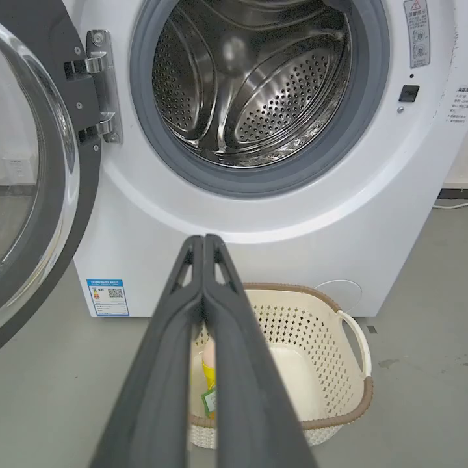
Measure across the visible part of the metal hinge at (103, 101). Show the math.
Real size ≈ 13.9 cm
Opposite edges: (94, 30), (109, 142)
Apparent size = √((109 - 94)² + (142 - 30)²) = 113 px
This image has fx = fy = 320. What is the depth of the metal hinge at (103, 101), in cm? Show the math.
Depth = focal length × real size / apparent size = 320 × 13.9 / 113 = 39.4 cm
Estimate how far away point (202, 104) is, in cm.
78.5
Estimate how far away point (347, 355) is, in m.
0.488
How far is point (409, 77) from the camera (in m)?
0.407
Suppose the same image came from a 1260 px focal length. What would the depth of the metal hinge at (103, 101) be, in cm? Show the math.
Depth = focal length × real size / apparent size = 1260 × 13.9 / 113 = 155.0 cm
